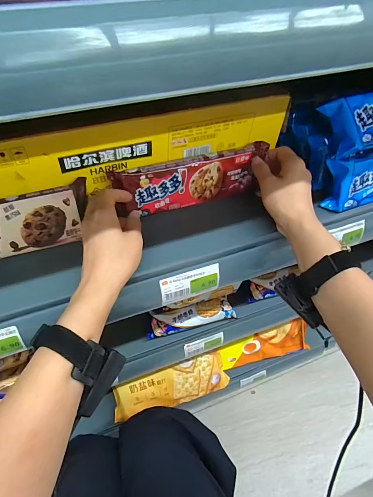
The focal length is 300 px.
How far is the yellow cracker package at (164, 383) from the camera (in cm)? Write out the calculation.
Opposite edges: (114, 417), (228, 375)
Actual size ≈ 29.2 cm
Size in the image = sqrt((228 - 114)^2 + (417 - 375)^2) = 121 px
Distance from the camera = focal length * actual size / size in the image = 300 * 29.2 / 121 = 72.4 cm
